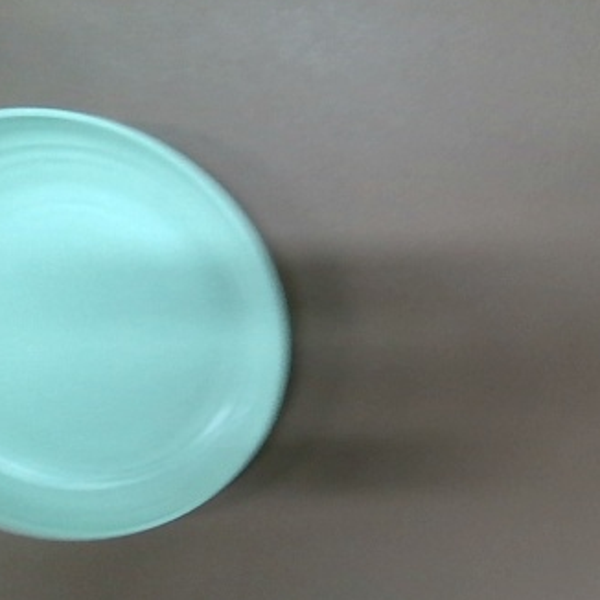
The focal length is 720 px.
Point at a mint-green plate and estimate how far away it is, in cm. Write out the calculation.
Position in the image: (54, 315)
Edge pixels: (51, 111), (51, 536)
Span in pixels = 536 - 111 = 425 px
Real span ~ 19.7 cm
Distance = focal length * real span / span in pixels = 720 * 19.7 / 425 = 33.4 cm
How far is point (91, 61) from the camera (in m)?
0.306
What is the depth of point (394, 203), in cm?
33.8
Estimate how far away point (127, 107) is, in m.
0.313
